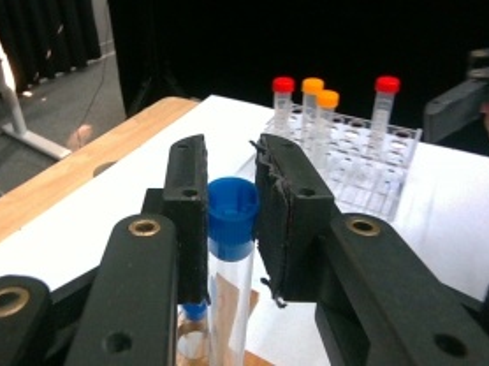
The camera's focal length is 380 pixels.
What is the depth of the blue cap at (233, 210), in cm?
9.6
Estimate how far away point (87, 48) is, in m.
2.581
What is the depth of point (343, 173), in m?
0.435
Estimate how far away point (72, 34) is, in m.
2.432
